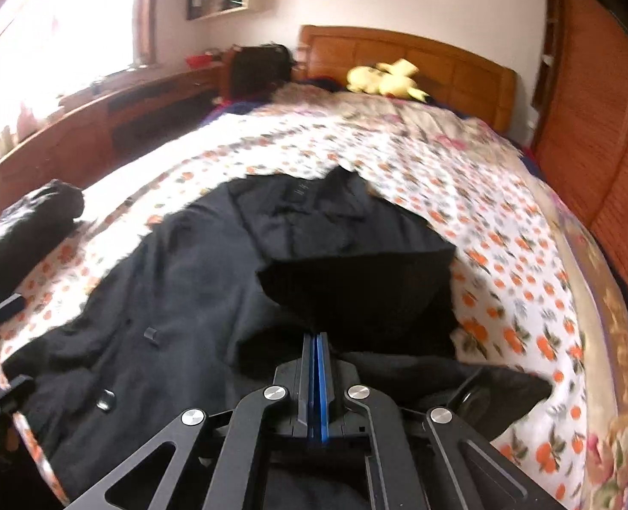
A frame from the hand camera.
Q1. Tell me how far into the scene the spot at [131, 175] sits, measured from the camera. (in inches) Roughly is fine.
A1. roughly 23 in

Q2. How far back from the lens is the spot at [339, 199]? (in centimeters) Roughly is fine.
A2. roughly 46 cm

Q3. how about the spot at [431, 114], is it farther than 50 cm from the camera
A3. yep

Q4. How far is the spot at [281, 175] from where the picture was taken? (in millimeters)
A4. roughly 504 mm

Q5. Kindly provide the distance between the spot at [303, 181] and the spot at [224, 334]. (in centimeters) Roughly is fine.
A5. roughly 34 cm

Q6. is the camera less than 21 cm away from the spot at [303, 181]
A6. nope

